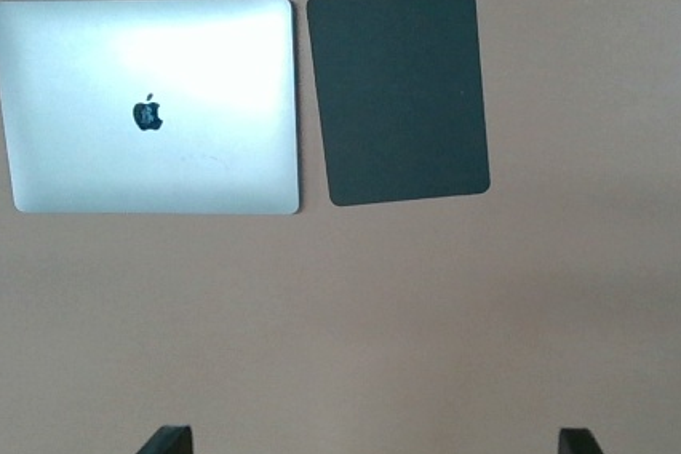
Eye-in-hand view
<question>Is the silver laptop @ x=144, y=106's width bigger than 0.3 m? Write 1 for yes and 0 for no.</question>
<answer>0</answer>
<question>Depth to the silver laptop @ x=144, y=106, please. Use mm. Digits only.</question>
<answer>618</answer>
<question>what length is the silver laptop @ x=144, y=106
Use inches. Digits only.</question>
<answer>12.0</answer>
